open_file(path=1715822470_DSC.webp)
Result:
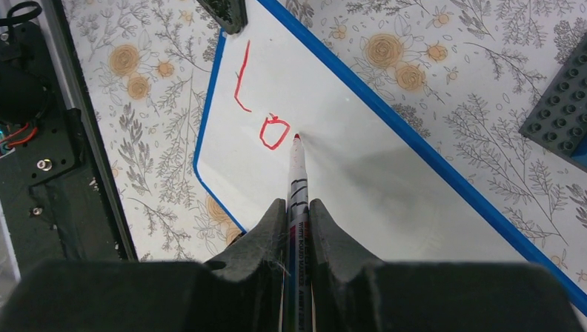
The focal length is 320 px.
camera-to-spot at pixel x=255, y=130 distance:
22.7 centimeters
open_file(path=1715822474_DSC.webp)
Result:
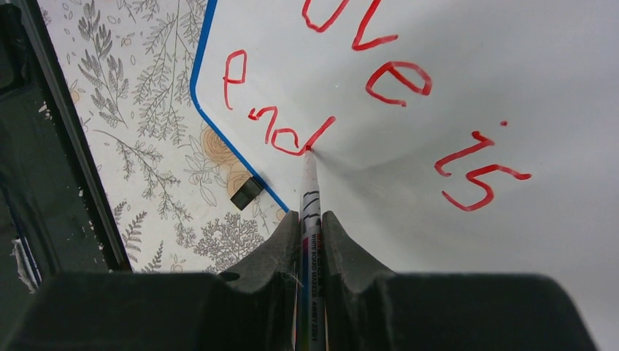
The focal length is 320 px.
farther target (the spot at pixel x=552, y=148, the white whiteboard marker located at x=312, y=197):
the white whiteboard marker located at x=312, y=197
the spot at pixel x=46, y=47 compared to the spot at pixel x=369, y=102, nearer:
the spot at pixel x=369, y=102
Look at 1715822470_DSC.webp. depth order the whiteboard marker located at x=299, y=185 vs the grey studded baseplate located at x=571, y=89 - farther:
the grey studded baseplate
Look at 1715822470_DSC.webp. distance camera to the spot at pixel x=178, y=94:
37.1 centimeters
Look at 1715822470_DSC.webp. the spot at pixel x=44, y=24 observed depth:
40.7 centimeters
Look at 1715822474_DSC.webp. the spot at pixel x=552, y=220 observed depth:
13.0 centimeters
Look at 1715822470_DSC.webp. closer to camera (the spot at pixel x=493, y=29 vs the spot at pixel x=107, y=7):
the spot at pixel x=493, y=29
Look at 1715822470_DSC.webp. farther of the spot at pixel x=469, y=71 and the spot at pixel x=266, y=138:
the spot at pixel x=469, y=71
